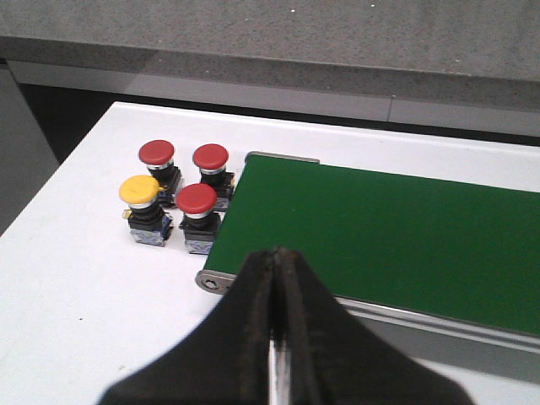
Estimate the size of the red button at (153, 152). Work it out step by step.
Physical size: about 3.6 cm
Opposite edges: (139, 152), (173, 152)
Apparent size = 173 - 139 = 34 px
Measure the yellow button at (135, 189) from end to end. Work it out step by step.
Physical size: about 3.5 cm
Opposite edges: (120, 192), (158, 187)
Apparent size = sqrt((158 - 120)^2 + (192 - 187)^2) = 38 px
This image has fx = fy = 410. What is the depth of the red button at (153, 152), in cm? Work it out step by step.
Depth = focal length * physical size / apparent size = 410 * 3.6 / 34 = 43.4 cm
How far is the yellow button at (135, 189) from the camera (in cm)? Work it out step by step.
Depth = focal length * physical size / apparent size = 410 * 3.5 / 38 = 37.8 cm
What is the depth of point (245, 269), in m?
0.106
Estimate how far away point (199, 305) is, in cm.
39.4
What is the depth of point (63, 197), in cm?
50.1
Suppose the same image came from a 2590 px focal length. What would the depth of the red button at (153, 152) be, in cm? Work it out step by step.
Depth = focal length * physical size / apparent size = 2590 * 3.6 / 34 = 274.2 cm
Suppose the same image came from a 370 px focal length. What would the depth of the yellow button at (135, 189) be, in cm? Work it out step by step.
Depth = focal length * physical size / apparent size = 370 * 3.5 / 38 = 34.1 cm
